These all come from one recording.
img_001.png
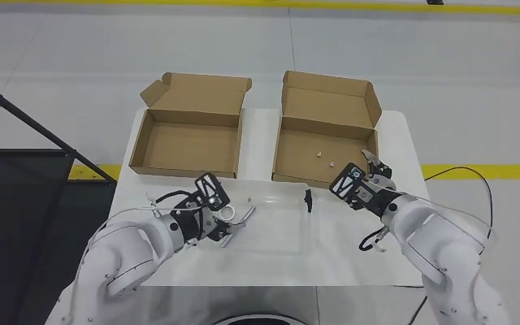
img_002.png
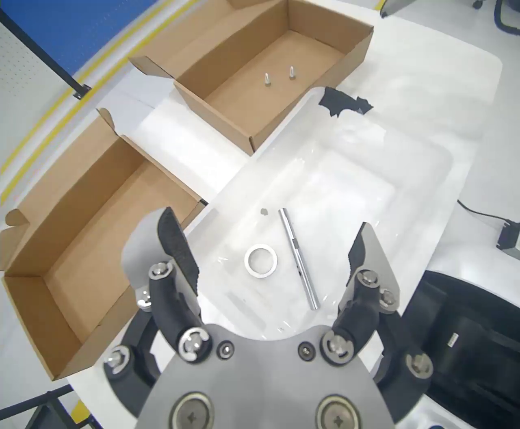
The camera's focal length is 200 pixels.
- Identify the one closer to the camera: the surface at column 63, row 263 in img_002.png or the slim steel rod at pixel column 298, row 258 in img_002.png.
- The slim steel rod at pixel column 298, row 258 in img_002.png is closest.
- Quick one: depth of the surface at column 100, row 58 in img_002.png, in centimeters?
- Approximately 144.7 cm.
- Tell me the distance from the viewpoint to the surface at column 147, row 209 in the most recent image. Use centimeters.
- Around 35.3 cm.
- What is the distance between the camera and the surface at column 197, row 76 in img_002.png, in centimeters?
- Maybe 38.3 cm.
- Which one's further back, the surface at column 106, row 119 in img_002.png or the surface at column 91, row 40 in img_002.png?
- I'd go with the surface at column 91, row 40 in img_002.png.
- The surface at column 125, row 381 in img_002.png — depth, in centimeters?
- The surface at column 125, row 381 in img_002.png sits about 6.1 cm away.
